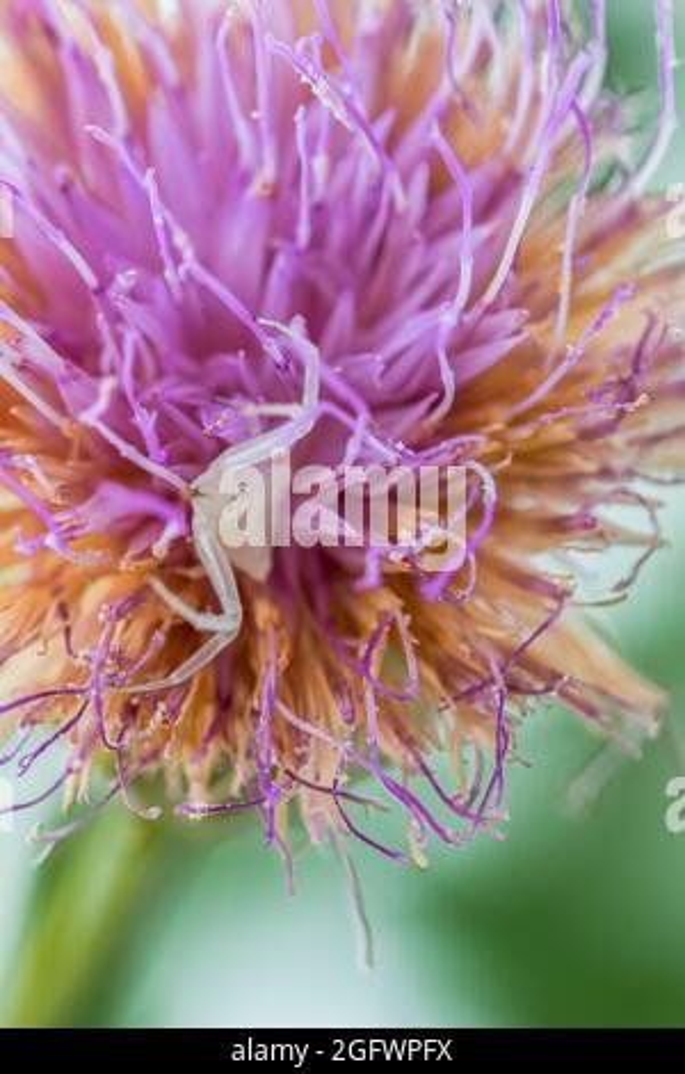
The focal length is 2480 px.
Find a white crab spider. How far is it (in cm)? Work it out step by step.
Location: (211, 522)
Edges: (170, 686), (302, 330)
Size in the image = √((302 − 170)² + (686 − 330)²) = 380 px
Real size ≈ 1.3 cm
Depth = focal length × real size ÷ size in the image = 2480 × 1.3 ÷ 380 = 8.5 cm
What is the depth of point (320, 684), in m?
0.089
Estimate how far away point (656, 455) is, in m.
0.094
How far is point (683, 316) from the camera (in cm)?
9.5
